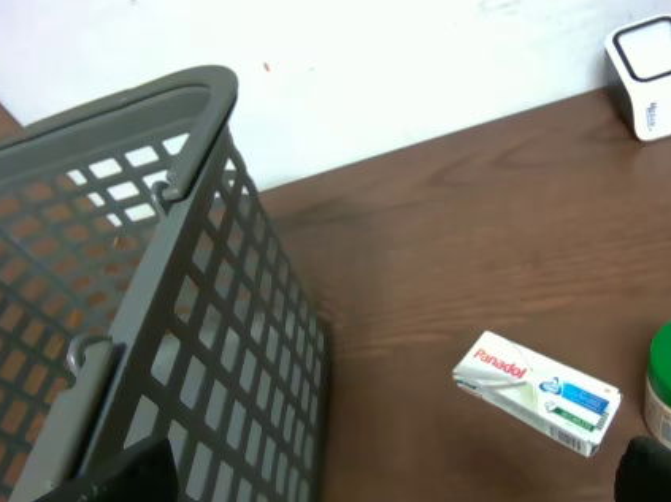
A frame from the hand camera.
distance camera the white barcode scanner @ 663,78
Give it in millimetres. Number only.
539
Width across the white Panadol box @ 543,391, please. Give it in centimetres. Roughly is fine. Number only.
5
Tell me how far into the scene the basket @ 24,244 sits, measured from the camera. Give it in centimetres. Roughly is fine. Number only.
43
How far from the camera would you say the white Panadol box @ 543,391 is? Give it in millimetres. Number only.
388
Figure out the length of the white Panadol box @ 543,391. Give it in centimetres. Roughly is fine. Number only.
12
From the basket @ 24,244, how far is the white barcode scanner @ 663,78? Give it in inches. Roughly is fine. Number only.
25
